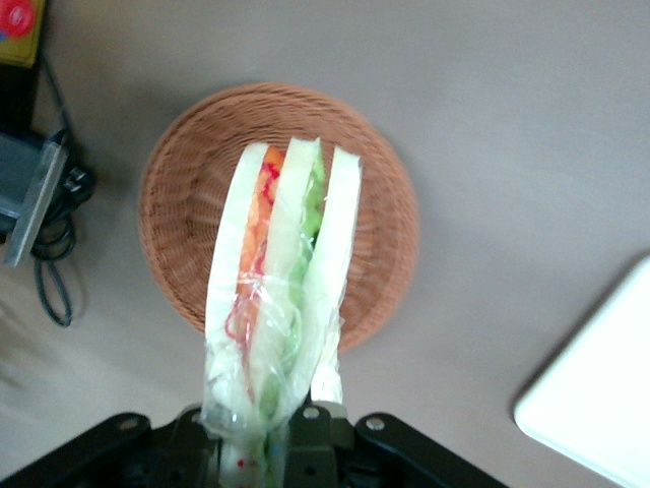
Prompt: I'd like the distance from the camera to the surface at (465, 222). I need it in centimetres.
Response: 42.3 centimetres

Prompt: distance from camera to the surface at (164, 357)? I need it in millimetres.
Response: 540 millimetres

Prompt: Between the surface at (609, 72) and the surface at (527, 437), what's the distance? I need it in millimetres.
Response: 420 millimetres

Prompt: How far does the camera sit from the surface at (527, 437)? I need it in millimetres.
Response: 491 millimetres

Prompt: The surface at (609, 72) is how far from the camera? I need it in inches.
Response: 14.3 inches

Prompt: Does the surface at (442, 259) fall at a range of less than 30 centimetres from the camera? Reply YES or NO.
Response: NO

